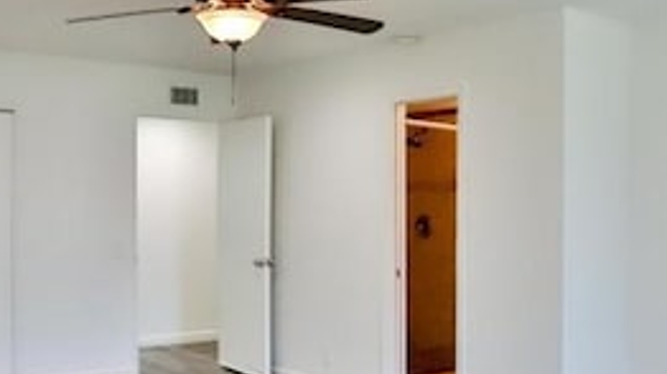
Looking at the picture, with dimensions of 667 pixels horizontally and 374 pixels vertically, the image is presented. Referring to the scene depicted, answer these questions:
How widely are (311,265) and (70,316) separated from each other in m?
1.84

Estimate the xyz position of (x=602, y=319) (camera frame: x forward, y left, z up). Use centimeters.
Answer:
(482, -150, -74)

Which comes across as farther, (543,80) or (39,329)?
(39,329)

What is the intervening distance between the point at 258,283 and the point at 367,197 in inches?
54.7

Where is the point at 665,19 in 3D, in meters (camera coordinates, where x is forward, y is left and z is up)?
(4.76, -1.82, 0.92)

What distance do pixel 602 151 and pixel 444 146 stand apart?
258 cm

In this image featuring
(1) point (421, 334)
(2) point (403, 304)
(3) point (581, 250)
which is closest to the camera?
(3) point (581, 250)

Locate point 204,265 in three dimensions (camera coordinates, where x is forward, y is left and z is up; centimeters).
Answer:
(887, 125, -78)

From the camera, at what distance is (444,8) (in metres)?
4.70

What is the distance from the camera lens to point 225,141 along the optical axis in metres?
7.30

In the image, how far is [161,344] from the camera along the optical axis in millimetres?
8492

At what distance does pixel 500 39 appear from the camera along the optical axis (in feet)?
16.3

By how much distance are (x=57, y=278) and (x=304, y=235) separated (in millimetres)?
1834

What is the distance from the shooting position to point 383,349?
231 inches

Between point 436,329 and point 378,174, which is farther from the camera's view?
point 436,329

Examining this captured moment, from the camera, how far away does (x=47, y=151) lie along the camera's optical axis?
21.7ft

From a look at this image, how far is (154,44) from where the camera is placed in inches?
238

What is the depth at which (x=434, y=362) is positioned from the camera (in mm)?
6660

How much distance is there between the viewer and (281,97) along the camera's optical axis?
22.6 feet

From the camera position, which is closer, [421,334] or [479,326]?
[479,326]

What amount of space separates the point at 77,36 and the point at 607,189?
345 cm

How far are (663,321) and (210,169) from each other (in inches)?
205

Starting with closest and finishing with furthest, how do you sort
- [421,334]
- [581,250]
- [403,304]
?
[581,250] < [403,304] < [421,334]
